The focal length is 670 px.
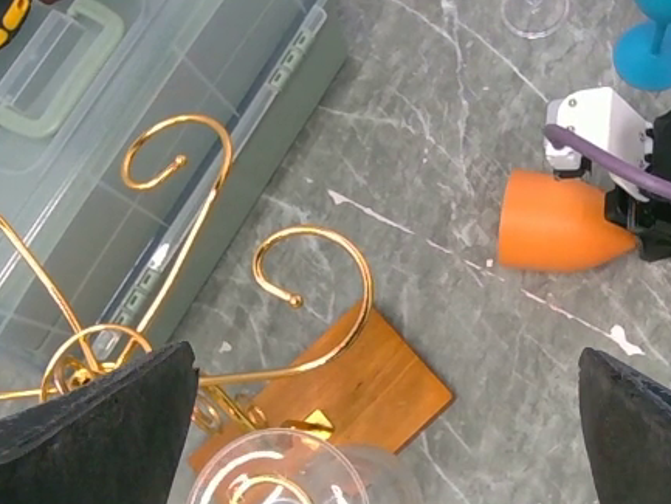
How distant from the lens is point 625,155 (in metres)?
0.404

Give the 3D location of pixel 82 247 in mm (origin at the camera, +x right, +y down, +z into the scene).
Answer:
(-185, -3, 519)

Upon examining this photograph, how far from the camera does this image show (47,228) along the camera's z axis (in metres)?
0.493

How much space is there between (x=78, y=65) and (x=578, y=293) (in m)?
0.434

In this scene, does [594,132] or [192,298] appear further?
[192,298]

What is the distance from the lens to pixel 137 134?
0.516 meters

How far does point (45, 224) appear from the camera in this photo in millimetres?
490

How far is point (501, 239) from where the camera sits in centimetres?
50.3

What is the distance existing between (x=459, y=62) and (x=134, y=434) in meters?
0.609

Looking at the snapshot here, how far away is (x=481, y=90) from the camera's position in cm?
64.8

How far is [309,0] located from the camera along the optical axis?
59.6 centimetres

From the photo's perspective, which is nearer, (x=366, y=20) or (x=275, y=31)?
(x=275, y=31)

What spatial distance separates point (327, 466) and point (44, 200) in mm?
340

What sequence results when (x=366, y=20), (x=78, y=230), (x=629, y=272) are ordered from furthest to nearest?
(x=366, y=20), (x=629, y=272), (x=78, y=230)

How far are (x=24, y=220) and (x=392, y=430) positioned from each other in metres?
0.318

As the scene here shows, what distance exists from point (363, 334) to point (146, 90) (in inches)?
10.22

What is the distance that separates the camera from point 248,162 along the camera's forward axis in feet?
2.009

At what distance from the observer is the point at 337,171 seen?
0.668 m

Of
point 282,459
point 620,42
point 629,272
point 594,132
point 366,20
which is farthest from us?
point 366,20

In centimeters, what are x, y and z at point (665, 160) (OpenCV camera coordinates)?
(17.7, -4.9, 34.3)

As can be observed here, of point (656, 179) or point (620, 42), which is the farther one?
point (620, 42)

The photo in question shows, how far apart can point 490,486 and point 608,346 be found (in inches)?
5.97

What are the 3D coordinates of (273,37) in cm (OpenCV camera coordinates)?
(-5.0, -18.0, 58.0)
